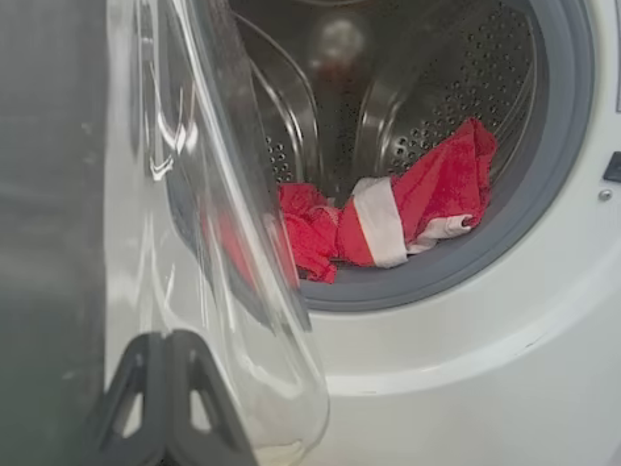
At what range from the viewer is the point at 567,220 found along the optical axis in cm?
56.6

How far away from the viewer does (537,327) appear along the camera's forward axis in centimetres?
59.7

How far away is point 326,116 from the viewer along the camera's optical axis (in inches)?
35.87

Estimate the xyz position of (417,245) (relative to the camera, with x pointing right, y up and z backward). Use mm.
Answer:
(95, -13, -627)

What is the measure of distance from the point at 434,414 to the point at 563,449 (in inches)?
4.85

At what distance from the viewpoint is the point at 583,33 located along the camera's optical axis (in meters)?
0.503

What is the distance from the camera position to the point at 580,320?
0.581 meters

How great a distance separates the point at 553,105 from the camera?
527 mm

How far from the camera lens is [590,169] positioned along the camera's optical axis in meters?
0.547

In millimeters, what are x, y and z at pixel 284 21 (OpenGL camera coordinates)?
(-36, 271, -865)

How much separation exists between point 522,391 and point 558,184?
0.189 metres

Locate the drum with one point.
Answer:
(470, 63)

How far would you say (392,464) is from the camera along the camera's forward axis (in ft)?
2.151

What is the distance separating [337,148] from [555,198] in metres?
0.401

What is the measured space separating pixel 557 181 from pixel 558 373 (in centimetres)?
17.3
